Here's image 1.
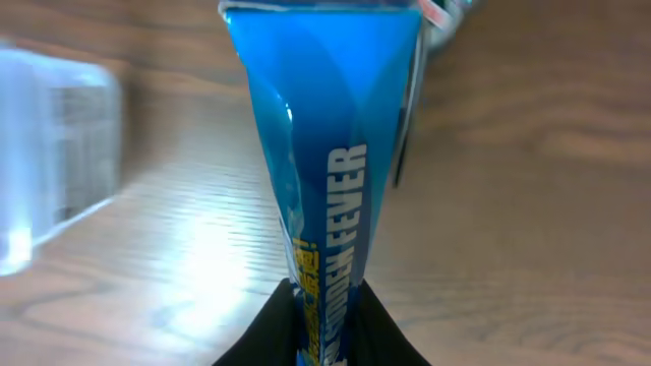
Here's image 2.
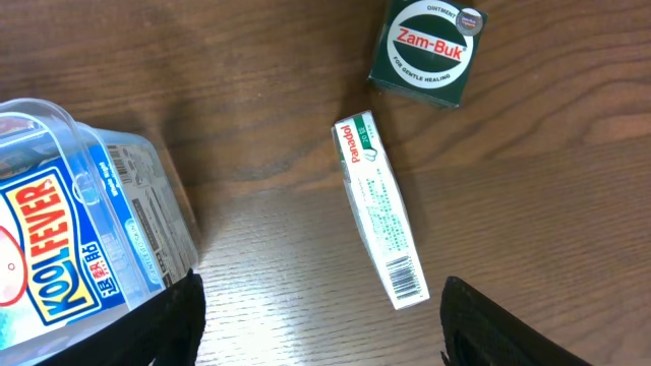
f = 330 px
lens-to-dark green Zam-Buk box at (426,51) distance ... 21.1cm
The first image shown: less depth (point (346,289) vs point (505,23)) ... point (346,289)
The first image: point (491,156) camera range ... 25.9cm
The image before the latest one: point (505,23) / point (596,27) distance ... 6.4cm
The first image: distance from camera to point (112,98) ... 25.0cm
